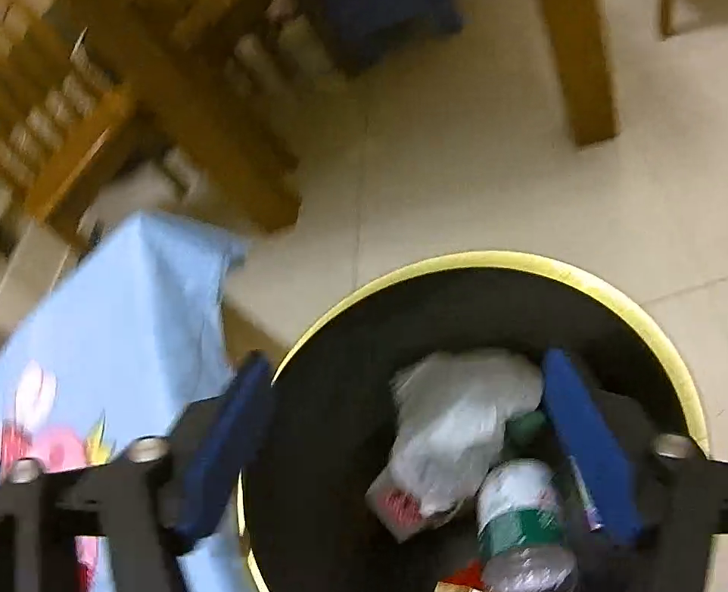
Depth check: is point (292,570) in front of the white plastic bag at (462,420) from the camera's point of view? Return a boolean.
True
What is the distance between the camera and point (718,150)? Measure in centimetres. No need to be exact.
64 centimetres
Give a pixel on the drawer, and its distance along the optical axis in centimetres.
Not in frame
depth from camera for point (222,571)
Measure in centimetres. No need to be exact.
20 centimetres
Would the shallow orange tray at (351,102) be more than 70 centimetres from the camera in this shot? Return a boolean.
Not in view
